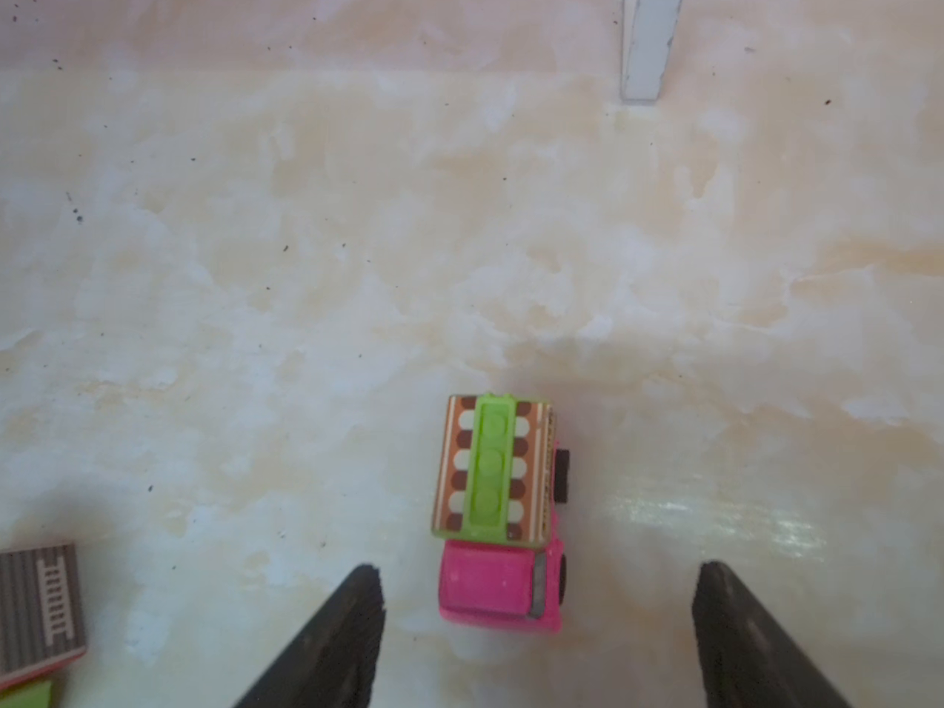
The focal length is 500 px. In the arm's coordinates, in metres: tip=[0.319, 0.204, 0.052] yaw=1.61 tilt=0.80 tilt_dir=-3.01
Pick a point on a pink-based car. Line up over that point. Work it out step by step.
Pink-based car: pixel (503, 483)
Going straight down, the gripper lands at: (537, 577)
Error right in the picture ≈ -0.007 m
Error up in the picture ≈ 0.018 m
Picture right, in the arm's axes = (cos(yaw), sin(yaw)) = (cos(1.61), sin(1.61)) = (-0.039, 0.999)
Picture up, in the arm's axes = (-sin(yaw), cos(yaw)) = (-0.999, -0.039)
Move = error right * picture right + error up * picture up = -0.007 * (-0.039, 0.999) + 0.018 * (-0.999, -0.039) = (-0.018, -0.008) m
Goal = tip + move = (0.319, 0.204) + (-0.018, -0.008) = (0.301, 0.196) m
Length of the move = sqrt((-0.018)^2 + (-0.008)^2) = 0.01970 m
Lined up to begin with (within 0.02 m)? 0.01970 < 0.02, so yes
